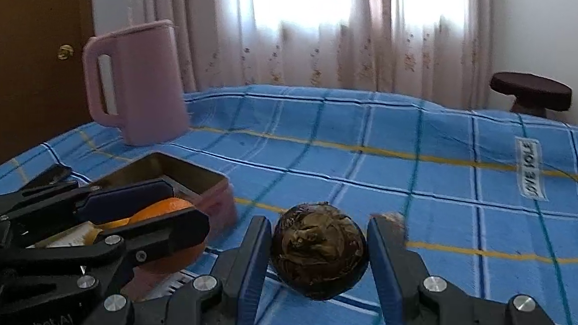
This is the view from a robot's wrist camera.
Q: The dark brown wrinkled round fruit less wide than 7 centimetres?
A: yes
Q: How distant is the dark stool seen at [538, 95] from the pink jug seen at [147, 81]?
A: 201.0 centimetres
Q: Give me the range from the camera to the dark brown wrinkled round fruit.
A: 10.7 centimetres
